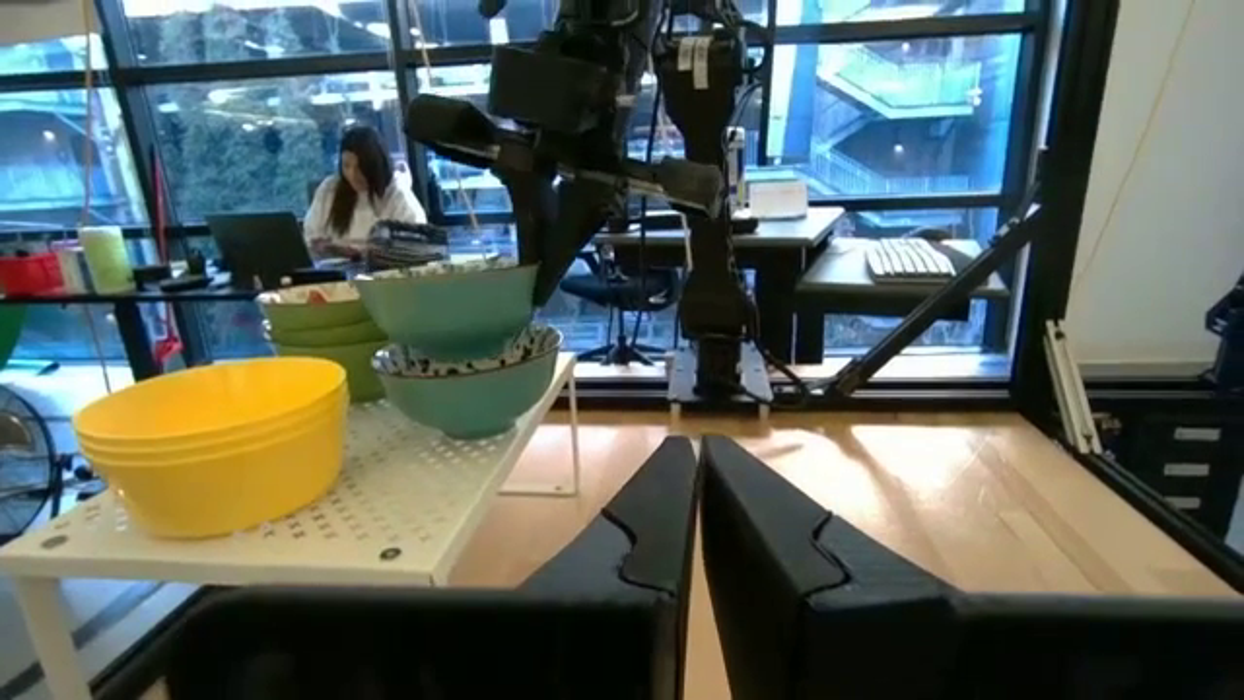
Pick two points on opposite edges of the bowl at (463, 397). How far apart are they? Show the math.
Physical span ≈ 9.4 cm
Edge pixels: (388, 397), (550, 377)
Apparent span = sqrt((550 - 388)^2 + (397 - 377)^2) = 163 px
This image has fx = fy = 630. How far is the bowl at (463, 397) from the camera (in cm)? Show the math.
Depth = focal length * physical span / apparent span = 630 * 9.4 / 163 = 36.3 cm
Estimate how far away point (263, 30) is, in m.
3.004
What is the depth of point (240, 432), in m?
0.274
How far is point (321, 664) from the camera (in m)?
0.034
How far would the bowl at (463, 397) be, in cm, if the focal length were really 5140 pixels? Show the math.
Depth = focal length * physical span / apparent span = 5140 * 9.4 / 163 = 296.4 cm
